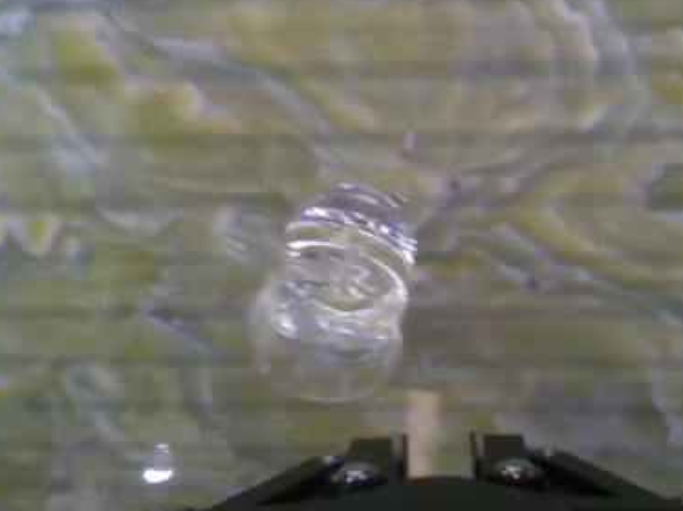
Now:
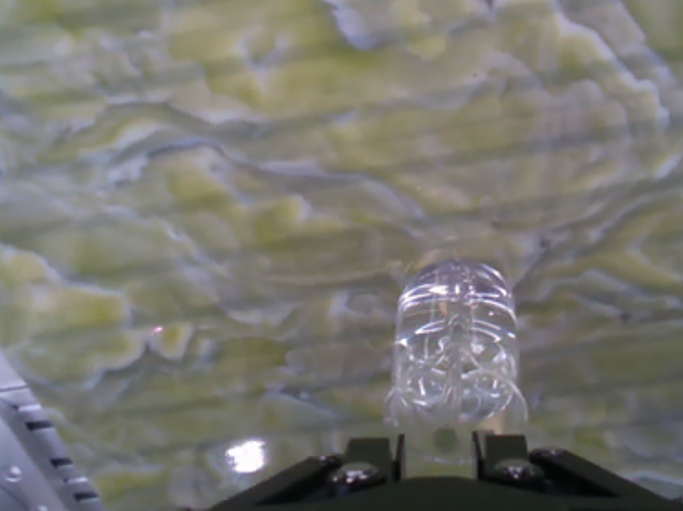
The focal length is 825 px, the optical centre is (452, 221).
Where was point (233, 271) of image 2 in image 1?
[112, 163]
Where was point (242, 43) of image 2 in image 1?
out of view
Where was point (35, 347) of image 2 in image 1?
out of view
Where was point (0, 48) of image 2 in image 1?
out of view
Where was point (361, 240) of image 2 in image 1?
[256, 149]
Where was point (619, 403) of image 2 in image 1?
[514, 384]
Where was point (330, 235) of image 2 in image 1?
[222, 137]
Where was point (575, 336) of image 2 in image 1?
[475, 298]
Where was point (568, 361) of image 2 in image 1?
[464, 326]
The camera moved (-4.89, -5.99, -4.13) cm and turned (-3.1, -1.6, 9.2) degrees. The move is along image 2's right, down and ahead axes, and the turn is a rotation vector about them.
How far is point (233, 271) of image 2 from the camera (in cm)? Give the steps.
In image 1: (112, 163)
Lens distortion: small
Without the rotation = (112, 163) rotated by (3.1, 1.6, -9.2) degrees = (129, 172)
Shift in x = 129 − 233 = -104 px
Pixels from centre = 129 − 452 = -323 px
Depth = (focal length × move right − pixels from centre × move ahead) ÷ shift = (825 × (-4.89) − (-323) × (-4.13)) ÷ (-104) = (-4034.25 − 1333.99) ÷ (-104) = -5368.24 ÷ (-104) = 51.6 cm
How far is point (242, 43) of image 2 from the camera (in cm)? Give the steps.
In image 1: out of view, so can't triangulate
Depth ≈ 43.5 cm
